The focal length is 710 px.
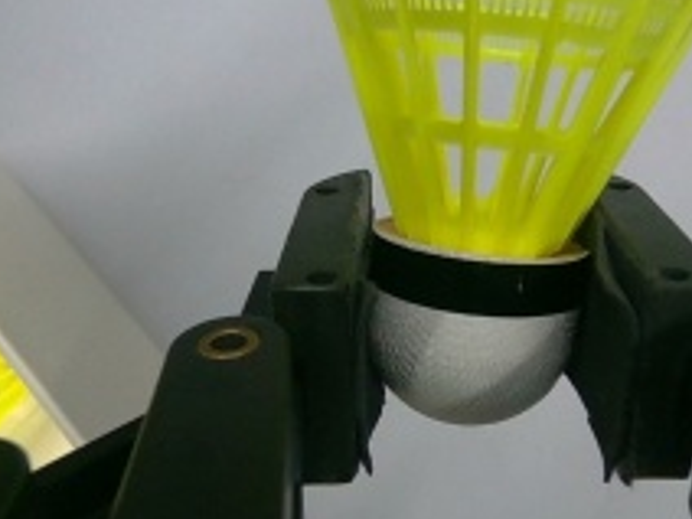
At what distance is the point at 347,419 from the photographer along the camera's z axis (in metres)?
0.083

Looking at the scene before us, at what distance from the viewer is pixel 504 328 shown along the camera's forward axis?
8.8 centimetres

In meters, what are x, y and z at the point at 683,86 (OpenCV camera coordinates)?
(0.139, -0.071, 0.278)

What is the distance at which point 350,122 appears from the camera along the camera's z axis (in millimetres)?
280

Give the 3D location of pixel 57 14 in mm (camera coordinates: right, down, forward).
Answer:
(-113, -97, 293)

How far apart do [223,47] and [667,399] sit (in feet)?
0.814

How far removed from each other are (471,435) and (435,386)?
17.4 centimetres

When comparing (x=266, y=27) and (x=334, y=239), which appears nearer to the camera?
(x=334, y=239)

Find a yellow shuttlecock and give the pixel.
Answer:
(494,112)

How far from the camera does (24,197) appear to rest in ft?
0.860

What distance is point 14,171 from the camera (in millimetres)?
281

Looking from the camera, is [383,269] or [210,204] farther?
[210,204]

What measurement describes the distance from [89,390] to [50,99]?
0.607ft

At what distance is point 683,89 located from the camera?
278mm

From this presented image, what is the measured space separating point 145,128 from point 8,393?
108 mm

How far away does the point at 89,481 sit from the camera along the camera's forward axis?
0.241 ft

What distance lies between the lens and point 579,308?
9.2cm

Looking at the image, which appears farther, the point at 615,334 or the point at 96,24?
the point at 96,24
